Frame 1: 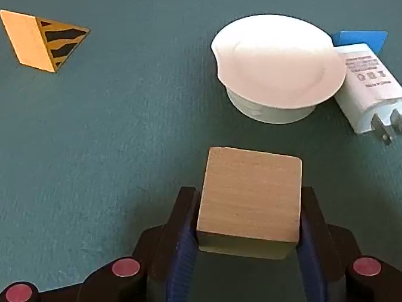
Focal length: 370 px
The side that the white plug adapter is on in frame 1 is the right.
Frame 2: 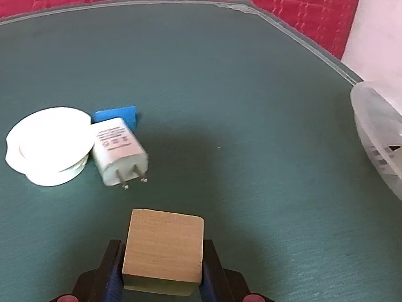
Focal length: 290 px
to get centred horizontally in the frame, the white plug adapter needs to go right.
